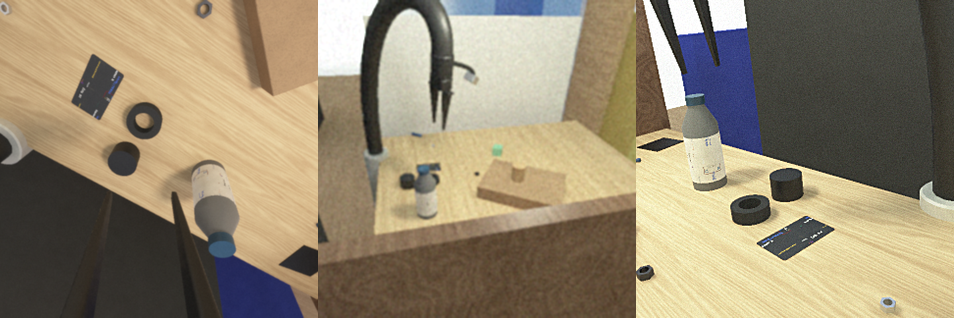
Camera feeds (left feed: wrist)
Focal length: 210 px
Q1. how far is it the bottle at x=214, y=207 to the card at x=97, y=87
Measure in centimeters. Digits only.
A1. 24.1

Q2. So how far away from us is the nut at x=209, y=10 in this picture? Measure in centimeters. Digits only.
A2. 25.3

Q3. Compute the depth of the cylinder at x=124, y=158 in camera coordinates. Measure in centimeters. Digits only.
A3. 33.9

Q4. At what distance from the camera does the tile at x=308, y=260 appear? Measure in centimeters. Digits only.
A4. 46.9

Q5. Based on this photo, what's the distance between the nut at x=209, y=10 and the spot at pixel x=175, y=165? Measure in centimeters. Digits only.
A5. 22.5

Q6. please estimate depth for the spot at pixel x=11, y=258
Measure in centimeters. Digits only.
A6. 52.5

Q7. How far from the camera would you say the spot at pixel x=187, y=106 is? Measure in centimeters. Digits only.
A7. 32.2

